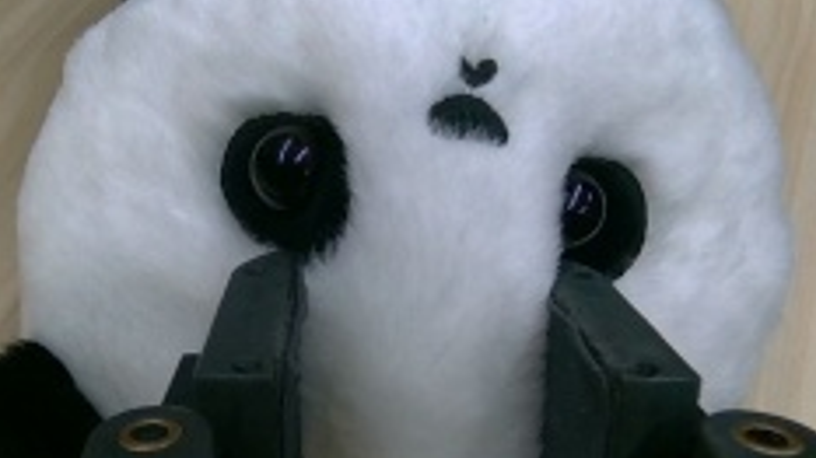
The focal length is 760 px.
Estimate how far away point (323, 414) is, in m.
0.098
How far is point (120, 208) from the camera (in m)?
0.101
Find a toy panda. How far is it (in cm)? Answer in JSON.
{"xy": [411, 82], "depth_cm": 8.7}
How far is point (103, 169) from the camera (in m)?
0.101
